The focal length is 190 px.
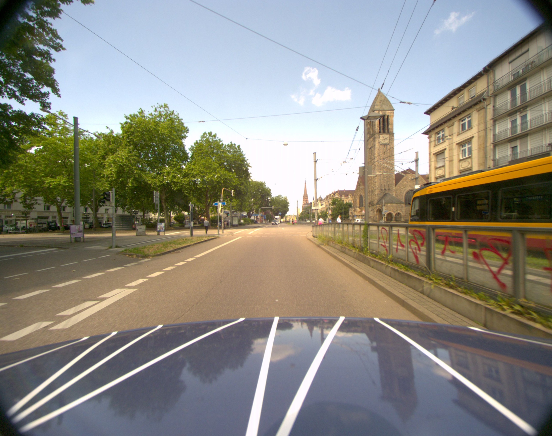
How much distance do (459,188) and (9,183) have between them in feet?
154

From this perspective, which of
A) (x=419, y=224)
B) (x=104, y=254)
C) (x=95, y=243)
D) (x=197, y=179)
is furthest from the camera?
(x=197, y=179)

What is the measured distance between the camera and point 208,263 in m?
7.60

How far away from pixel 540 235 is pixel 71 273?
1554 centimetres

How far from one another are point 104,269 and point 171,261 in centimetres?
215

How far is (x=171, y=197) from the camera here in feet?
130

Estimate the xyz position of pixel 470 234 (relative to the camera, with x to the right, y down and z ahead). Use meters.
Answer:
(8.51, 0.65, 8.50)

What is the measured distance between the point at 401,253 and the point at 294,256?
4.86 metres

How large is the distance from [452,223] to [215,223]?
161 feet

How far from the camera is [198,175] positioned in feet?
103

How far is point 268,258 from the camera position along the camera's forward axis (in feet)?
26.6

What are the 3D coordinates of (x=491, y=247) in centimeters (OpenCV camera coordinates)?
(259, 33, 234)

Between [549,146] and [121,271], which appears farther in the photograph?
[549,146]

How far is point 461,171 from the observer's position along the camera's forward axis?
2570 cm

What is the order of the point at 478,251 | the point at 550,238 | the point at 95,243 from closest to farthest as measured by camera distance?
the point at 550,238 < the point at 478,251 < the point at 95,243

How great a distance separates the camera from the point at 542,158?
6482 mm

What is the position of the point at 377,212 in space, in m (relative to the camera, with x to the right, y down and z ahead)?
(36.46, -2.71, 70.30)

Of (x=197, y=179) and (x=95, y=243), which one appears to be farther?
(x=197, y=179)

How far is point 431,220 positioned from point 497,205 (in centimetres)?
331

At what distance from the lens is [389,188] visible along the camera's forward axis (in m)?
70.2

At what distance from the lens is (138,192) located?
37.2 m

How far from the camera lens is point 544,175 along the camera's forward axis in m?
6.16

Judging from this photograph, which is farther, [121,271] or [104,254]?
[104,254]
